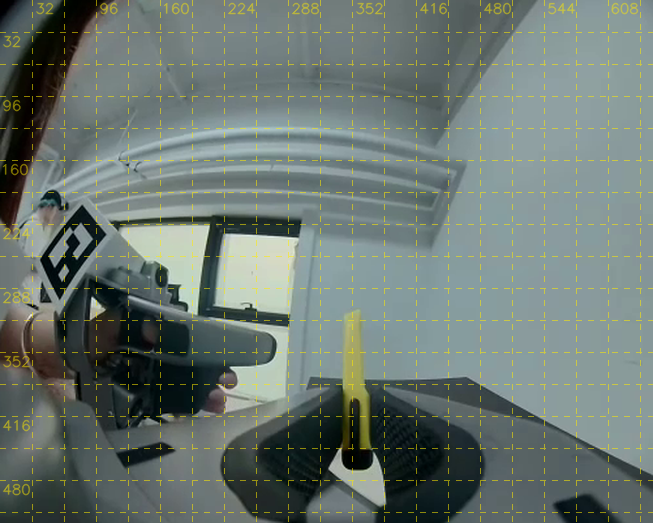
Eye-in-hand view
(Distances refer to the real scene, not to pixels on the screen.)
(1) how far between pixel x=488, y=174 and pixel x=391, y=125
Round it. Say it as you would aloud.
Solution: One hundred twenty-three centimetres
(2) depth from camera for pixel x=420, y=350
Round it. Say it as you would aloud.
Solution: One hundred forty-two centimetres
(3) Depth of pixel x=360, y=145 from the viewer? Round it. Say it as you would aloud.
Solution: One hundred eighteen centimetres
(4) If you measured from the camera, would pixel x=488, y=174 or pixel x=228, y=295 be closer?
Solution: Pixel x=488, y=174
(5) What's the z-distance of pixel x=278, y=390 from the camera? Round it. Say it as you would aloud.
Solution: One hundred seventy centimetres
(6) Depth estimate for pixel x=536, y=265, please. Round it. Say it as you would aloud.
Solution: Fifty-four centimetres
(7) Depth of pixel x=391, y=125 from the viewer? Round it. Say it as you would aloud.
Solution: One hundred seventy-four centimetres
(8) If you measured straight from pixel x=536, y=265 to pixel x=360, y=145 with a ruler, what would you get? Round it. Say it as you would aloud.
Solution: One hundred sixteen centimetres
